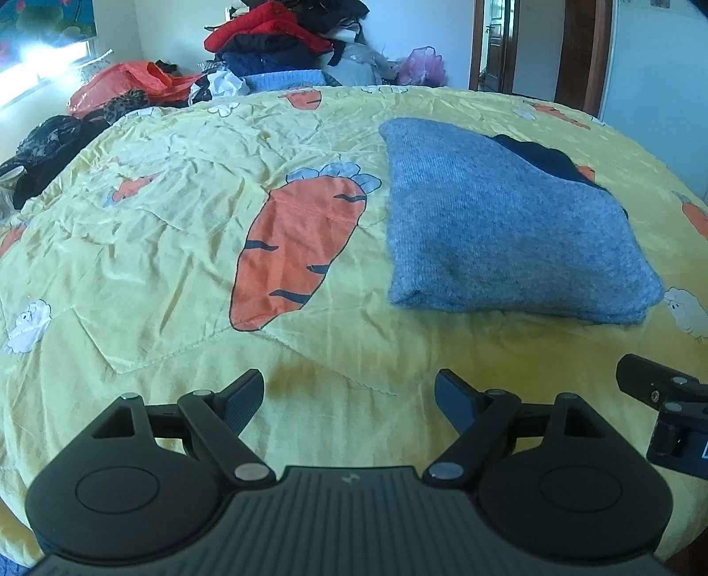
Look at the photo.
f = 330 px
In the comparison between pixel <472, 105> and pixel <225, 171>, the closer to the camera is pixel <225, 171>.
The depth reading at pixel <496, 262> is nineteen centimetres.
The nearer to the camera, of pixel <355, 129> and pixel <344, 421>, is pixel <344, 421>.
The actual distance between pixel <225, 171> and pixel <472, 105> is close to fifty centimetres.
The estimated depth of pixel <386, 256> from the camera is twenty-three centimetres.
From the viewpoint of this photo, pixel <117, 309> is twenty centimetres away.
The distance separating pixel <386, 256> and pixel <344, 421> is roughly twelve centimetres.
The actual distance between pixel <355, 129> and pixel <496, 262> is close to thirty-four centimetres.
